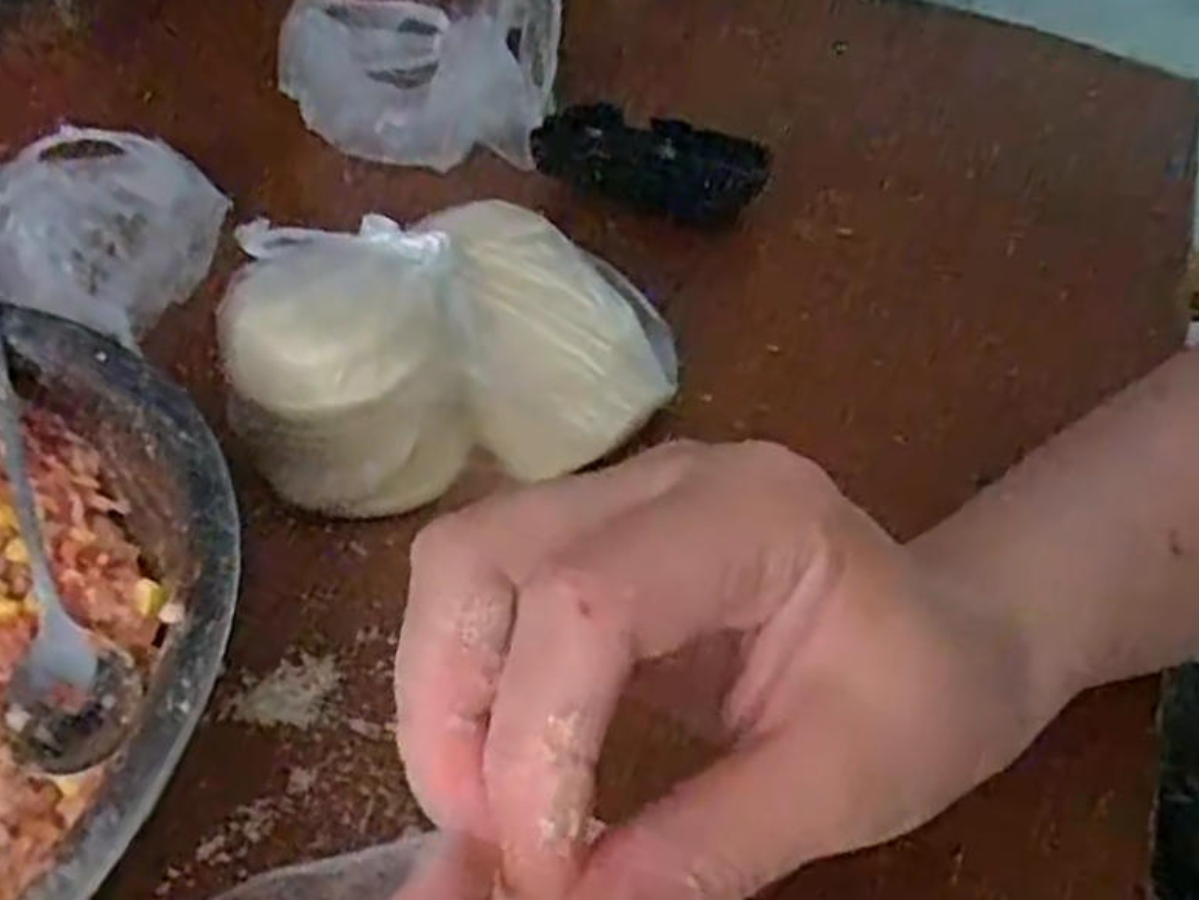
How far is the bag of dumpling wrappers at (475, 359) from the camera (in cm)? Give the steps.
Opposite edges: (220, 359), (677, 359)
Actual size ≈ 15.8 cm
Apparent size = 677 − 220 = 457 px
Focal length ≈ 1150 px
Distance = focal length × actual size / apparent size = 1150 × 15.8 / 457 = 39.8 cm
